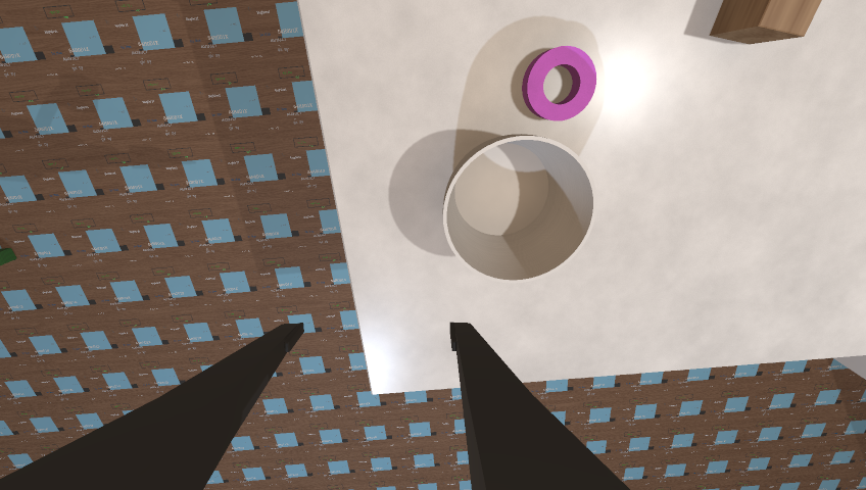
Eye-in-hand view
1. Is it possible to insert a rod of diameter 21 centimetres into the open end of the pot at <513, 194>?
No
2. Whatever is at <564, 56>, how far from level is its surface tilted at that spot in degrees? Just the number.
0
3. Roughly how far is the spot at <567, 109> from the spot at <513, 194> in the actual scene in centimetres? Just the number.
9
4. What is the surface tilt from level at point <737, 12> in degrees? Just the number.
90
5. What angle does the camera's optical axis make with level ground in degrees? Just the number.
67
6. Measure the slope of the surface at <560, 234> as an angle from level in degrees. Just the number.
82
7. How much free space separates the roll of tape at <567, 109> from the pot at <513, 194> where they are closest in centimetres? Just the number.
2
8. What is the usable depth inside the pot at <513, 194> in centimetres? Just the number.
8
